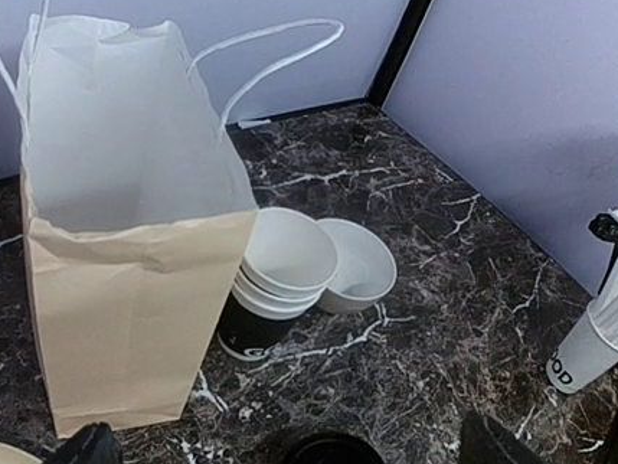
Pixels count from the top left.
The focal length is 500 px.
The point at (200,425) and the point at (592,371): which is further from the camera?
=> point at (592,371)
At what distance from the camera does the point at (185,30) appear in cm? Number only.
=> 59.0
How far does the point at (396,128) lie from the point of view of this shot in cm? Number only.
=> 93.6
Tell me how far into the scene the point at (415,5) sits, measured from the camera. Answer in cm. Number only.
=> 88.8
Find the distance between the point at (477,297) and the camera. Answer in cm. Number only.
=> 66.3
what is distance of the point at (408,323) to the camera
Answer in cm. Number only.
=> 59.0
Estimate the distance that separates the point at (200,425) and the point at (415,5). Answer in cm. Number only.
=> 83.6
